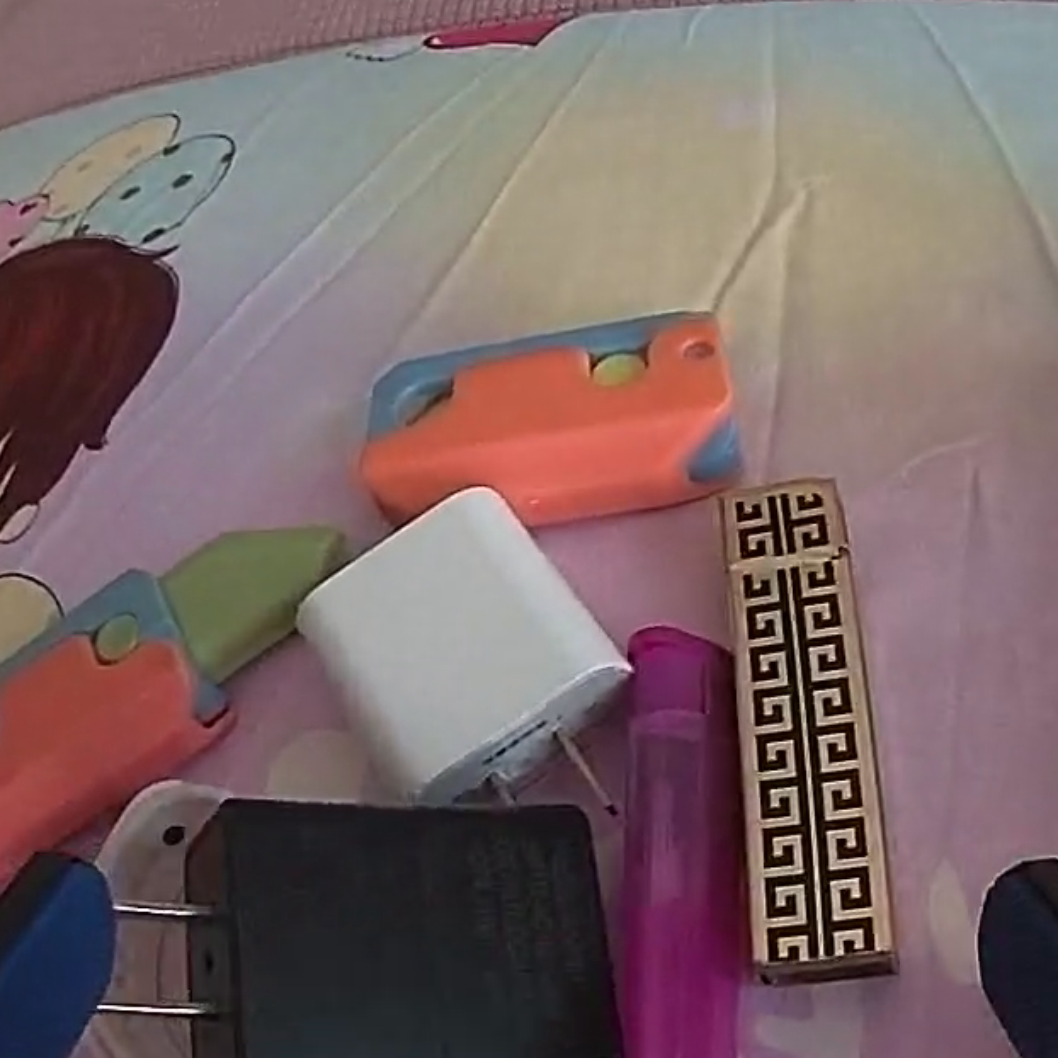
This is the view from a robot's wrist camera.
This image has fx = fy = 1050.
Cutting away the image from the bottom up, is the white charger @ (466, 664) gone before the purple lighter? -> no
In the camera image, which way should you move to go from the white charger @ (466, 664) toward the purple lighter, left or right? -> right
To widen the gap between the purple lighter and the black plug charger @ (371, 956), which way in the picture should the purple lighter be slid, right or left? -> right
